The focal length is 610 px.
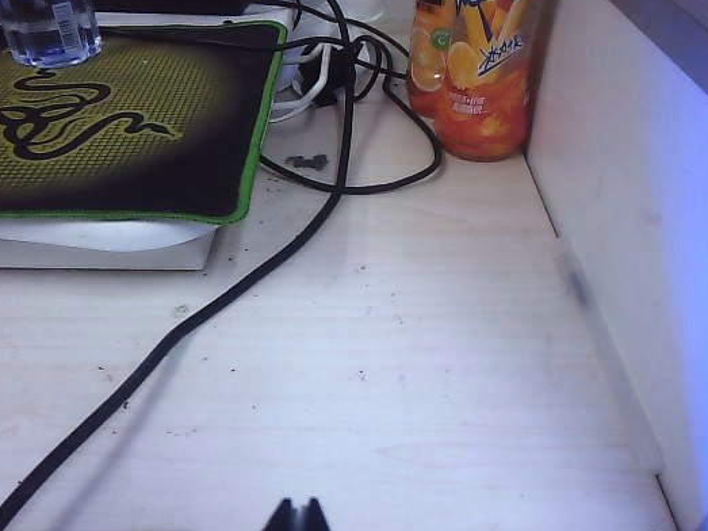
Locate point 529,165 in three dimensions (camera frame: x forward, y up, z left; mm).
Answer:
(432, 70, -124)

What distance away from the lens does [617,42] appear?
0.295 m

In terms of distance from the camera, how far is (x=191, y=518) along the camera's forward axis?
0.744ft

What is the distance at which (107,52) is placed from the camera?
0.417 meters

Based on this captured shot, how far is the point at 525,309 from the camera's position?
0.317 meters

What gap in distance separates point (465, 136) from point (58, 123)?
0.255 meters

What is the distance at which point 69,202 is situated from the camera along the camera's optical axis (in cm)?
28.1

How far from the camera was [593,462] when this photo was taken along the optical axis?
9.77 inches

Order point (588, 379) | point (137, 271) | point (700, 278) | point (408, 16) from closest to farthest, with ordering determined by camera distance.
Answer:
point (700, 278), point (588, 379), point (137, 271), point (408, 16)

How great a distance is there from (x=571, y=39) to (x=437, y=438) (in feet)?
0.796

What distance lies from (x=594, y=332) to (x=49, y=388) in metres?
0.255

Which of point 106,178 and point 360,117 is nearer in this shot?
point 106,178

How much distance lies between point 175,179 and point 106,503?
0.479 feet

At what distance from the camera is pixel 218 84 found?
0.375m

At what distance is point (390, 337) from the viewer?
29.9 cm

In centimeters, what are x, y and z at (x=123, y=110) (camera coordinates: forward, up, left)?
(34.9, 8.8, 13.0)

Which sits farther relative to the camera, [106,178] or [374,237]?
[374,237]

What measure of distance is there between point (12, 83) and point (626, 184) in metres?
0.354

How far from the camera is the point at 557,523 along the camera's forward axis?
228 millimetres

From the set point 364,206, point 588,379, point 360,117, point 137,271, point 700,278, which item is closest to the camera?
point 700,278

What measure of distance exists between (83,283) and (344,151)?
7.57 inches

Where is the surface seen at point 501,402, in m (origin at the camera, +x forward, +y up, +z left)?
(0.270, -0.060, -0.064)
